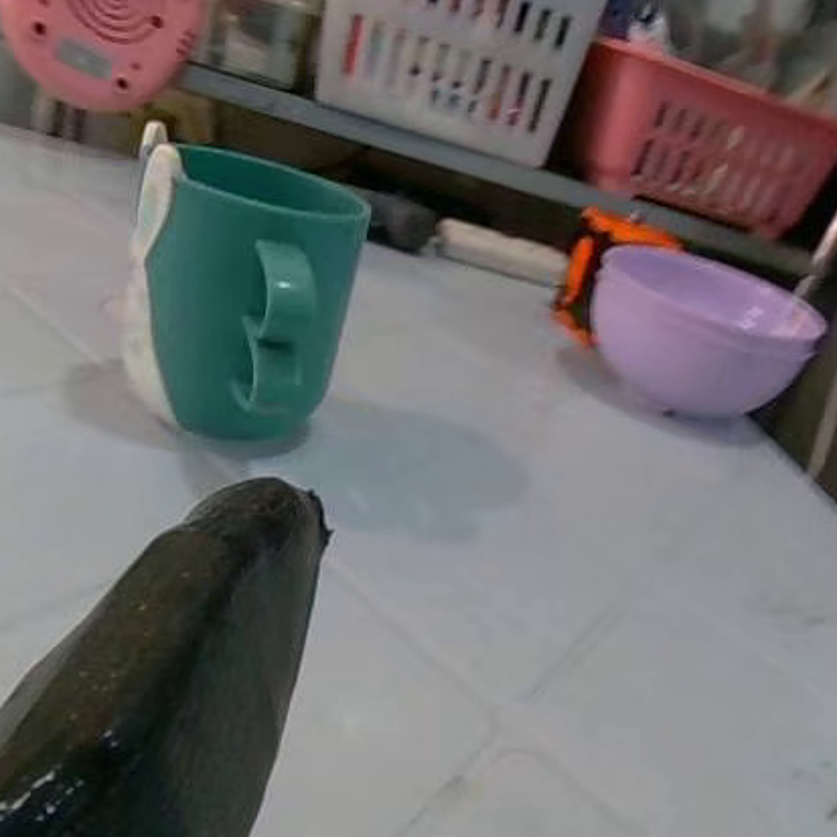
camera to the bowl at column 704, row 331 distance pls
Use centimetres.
Approximately 46.2 cm
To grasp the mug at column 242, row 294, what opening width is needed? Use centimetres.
Approximately 7.4 cm
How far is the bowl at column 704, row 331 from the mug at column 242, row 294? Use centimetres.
Approximately 27.7 cm
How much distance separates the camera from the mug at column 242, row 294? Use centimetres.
Approximately 27.7 cm
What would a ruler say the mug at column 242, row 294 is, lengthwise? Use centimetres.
Approximately 11.0 cm
